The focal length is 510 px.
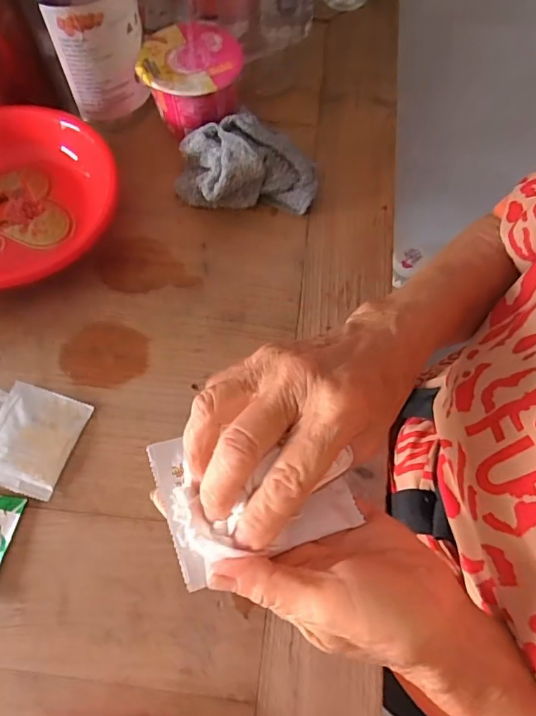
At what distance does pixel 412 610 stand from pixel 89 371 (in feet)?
1.00

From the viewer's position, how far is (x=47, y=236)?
18.16 inches

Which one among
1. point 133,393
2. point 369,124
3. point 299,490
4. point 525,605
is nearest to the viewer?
point 299,490

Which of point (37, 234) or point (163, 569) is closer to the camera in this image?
point (163, 569)

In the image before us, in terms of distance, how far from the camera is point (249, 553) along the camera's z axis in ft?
0.76

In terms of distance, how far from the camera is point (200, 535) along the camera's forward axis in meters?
0.24

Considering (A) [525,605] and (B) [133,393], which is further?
(B) [133,393]

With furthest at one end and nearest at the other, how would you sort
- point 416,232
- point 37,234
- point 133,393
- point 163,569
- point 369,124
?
point 416,232
point 369,124
point 37,234
point 133,393
point 163,569

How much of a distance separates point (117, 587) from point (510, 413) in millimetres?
284

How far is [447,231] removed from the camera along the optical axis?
1068mm

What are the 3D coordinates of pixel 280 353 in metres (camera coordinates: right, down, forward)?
(0.006, -0.002, 0.249)

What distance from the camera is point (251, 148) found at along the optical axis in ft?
1.53

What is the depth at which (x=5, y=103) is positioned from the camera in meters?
0.50

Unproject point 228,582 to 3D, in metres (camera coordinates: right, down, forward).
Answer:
(-0.018, 0.100, 0.225)

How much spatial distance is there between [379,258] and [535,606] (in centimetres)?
30.8

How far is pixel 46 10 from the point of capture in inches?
16.42

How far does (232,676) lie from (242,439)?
0.22 m

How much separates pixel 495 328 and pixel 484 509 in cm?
11.0

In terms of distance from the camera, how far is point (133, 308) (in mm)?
446

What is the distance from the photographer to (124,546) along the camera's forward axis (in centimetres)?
37.0

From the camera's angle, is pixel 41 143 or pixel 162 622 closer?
pixel 162 622

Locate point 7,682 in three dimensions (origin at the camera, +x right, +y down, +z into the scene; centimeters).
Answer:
(-17.2, 21.3, 33.2)

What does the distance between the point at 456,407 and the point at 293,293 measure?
193 millimetres
